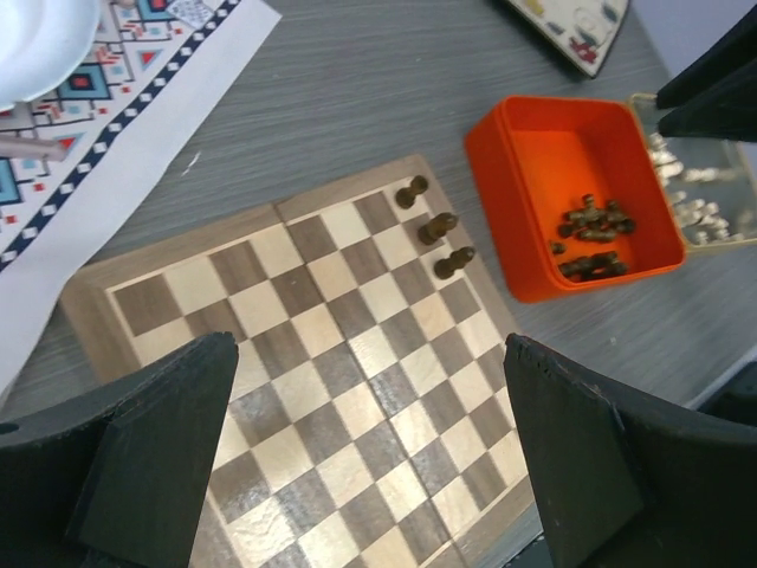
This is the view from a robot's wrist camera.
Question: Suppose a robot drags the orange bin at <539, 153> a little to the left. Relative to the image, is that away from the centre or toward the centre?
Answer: toward the centre

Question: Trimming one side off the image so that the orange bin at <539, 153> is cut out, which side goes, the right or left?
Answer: right

